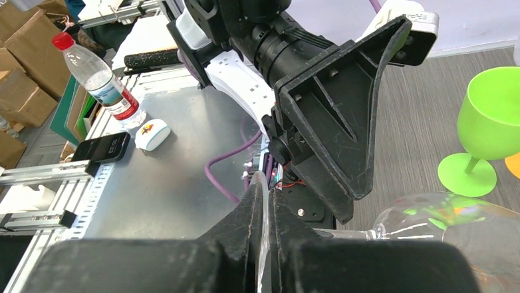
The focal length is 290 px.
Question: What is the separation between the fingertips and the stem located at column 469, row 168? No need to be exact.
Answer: 39cm

